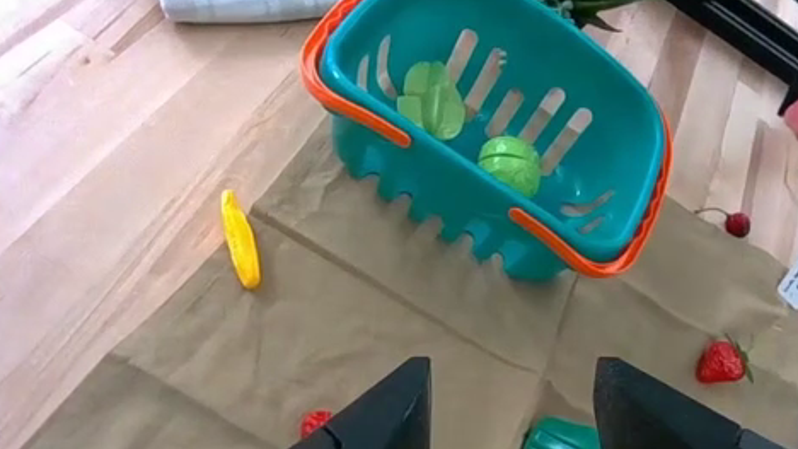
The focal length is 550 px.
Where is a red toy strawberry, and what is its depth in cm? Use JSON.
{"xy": [725, 361], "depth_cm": 41.9}
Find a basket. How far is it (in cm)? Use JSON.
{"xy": [546, 87], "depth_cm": 41.8}
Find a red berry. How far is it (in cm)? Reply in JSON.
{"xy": [735, 224], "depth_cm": 50.8}
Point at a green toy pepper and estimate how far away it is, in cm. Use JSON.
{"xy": [561, 448], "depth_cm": 33.8}
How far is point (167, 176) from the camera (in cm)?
34.3
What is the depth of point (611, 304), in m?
0.427
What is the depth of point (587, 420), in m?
0.380
